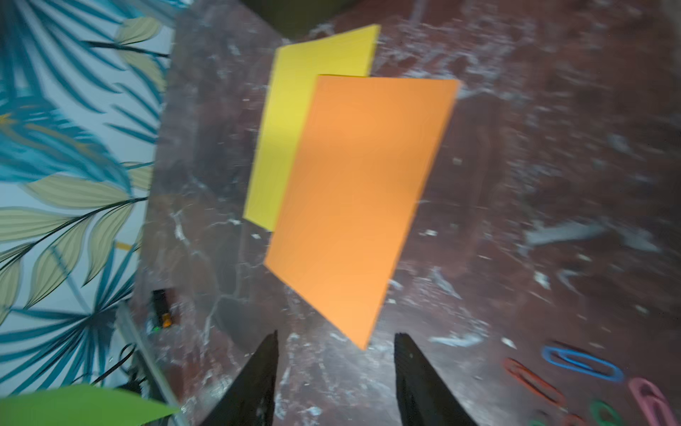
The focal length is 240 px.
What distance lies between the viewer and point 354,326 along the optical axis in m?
0.209

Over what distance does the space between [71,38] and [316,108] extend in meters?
0.661

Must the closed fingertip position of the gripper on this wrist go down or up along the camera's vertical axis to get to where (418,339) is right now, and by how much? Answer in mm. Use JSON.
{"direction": "down", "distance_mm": 38}

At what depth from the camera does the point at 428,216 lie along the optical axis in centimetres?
17.9

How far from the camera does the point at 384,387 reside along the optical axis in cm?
18.8

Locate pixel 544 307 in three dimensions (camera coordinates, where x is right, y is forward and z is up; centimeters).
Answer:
(12.0, 13.5, -5.2)

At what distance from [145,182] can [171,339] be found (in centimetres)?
43.3

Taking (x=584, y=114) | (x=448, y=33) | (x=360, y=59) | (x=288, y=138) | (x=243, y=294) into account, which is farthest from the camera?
(x=243, y=294)

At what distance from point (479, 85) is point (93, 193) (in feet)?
2.663

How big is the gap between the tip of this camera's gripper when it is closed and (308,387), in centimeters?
18.0

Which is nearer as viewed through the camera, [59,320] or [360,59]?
[360,59]

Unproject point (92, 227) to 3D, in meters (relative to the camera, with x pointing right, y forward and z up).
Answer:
(-0.605, 0.595, -0.040)

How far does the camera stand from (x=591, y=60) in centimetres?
13.3

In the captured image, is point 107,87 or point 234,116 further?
point 107,87

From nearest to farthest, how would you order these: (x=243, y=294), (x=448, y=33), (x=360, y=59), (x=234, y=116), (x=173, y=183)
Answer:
1. (x=448, y=33)
2. (x=360, y=59)
3. (x=243, y=294)
4. (x=234, y=116)
5. (x=173, y=183)

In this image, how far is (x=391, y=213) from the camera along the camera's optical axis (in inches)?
7.73

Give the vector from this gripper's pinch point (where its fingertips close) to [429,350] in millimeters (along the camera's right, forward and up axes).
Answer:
(67, 75, -43)

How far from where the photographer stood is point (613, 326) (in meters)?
0.120

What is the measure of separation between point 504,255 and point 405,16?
0.640ft

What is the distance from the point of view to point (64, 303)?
58.3 centimetres

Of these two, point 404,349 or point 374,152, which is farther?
point 374,152

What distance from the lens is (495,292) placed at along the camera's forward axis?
0.150 m

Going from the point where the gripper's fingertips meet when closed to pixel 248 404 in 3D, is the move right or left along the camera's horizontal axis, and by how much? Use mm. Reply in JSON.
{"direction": "left", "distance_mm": 24}

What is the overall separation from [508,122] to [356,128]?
0.118m

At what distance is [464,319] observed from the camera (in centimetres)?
15.9

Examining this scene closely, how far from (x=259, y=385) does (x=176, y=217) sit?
19.64 inches

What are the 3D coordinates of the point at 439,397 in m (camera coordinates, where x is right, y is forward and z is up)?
(0.028, 0.064, -0.047)
